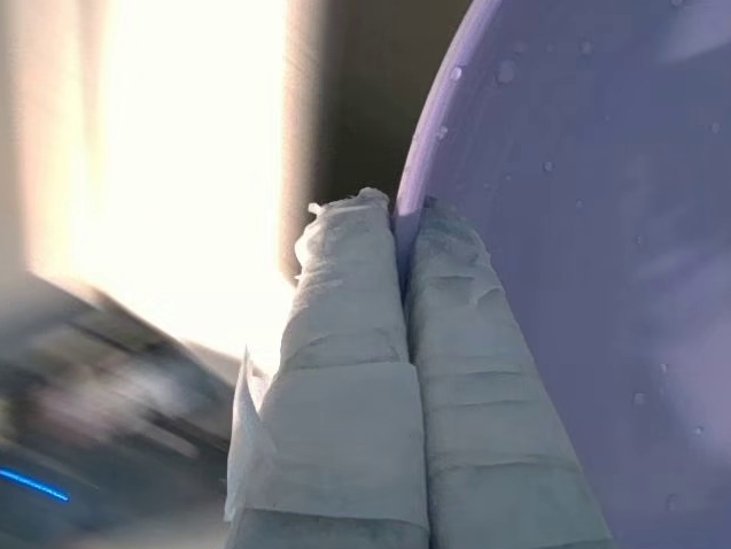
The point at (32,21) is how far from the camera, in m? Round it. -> 0.44 m
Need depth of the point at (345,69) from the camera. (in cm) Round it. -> 40 cm
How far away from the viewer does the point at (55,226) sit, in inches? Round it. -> 20 in
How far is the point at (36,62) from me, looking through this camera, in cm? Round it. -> 45 cm
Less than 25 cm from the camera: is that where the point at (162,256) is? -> No
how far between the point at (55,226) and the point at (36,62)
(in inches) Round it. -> 4 in
